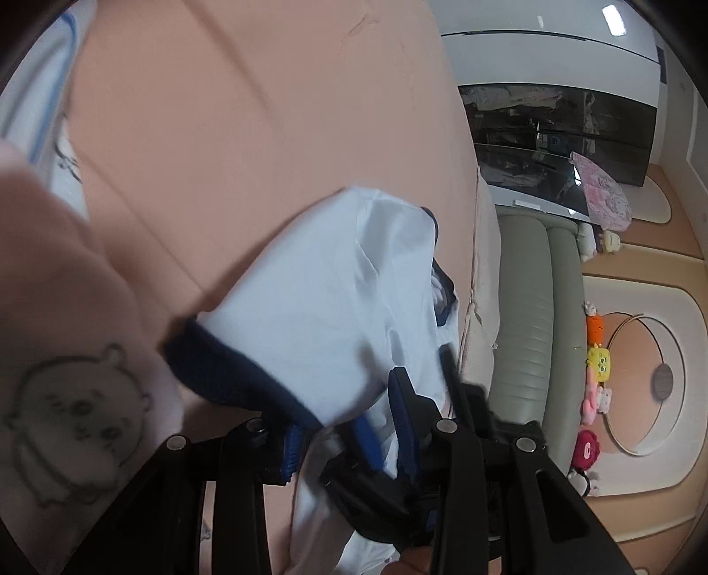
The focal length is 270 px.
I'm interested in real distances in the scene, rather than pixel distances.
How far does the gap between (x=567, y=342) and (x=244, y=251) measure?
1.376 meters

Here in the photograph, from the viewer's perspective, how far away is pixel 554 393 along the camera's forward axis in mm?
936

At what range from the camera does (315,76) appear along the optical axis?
0.537 feet

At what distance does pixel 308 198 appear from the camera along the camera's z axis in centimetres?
17.7

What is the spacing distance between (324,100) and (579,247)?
5.584 feet

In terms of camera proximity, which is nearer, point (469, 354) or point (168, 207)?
point (168, 207)

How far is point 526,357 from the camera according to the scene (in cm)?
103.4

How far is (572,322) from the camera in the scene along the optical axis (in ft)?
3.285

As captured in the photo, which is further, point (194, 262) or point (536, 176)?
point (536, 176)

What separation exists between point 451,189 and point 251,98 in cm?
55.7

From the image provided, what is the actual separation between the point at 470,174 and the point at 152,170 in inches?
40.20

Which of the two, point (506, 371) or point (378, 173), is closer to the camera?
point (378, 173)

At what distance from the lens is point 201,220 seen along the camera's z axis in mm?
114

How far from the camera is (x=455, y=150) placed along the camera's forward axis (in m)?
0.622

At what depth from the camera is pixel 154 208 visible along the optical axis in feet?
0.297

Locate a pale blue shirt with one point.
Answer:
[336,283]

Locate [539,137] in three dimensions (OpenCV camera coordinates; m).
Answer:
(1.436, -1.268, 1.423)

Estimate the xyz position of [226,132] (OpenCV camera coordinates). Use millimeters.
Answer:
(-66, -92, 115)
